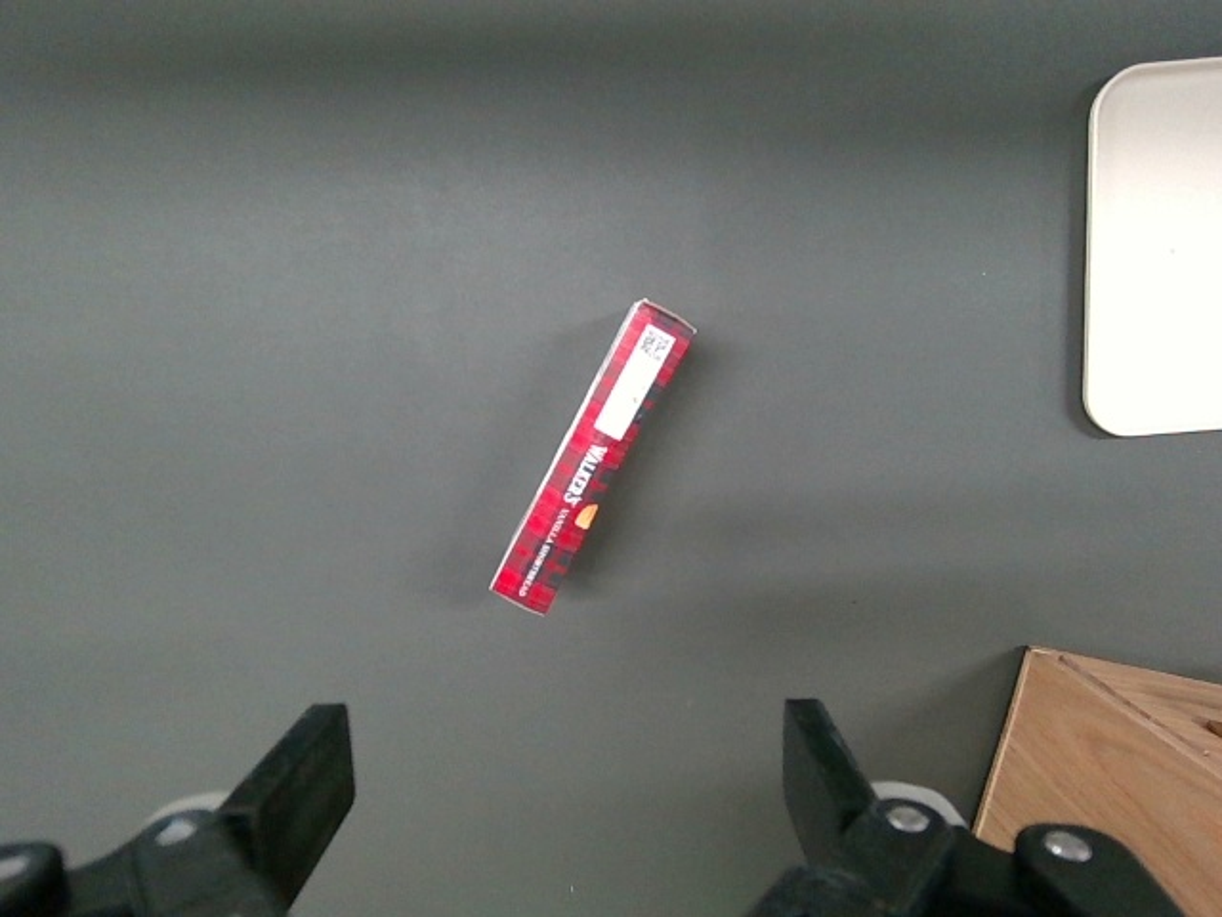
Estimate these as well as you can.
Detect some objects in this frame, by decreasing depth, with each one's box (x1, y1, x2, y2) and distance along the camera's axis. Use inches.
1. white plastic tray: [1085, 59, 1222, 436]; 21.5 in
2. red cookie box: [491, 300, 695, 615]; 18.0 in

